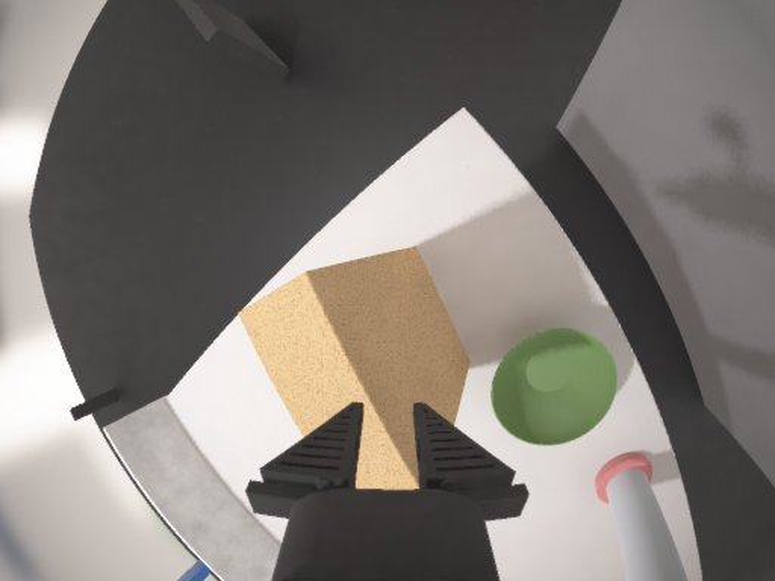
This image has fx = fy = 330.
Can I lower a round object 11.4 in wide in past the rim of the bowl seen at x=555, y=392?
No.
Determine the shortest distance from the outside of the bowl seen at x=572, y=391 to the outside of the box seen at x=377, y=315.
Roughly 1.1 in.
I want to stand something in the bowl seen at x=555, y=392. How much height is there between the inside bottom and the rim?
Roughly 2.2 in.
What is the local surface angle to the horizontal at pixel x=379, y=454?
Roughly 0°.
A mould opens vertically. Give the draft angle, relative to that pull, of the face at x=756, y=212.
Roughly 0°.
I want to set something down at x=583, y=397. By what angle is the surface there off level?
Roughly 50°.
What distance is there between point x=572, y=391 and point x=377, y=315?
Roughly 10.8 in.
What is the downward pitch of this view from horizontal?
Roughly 69°.
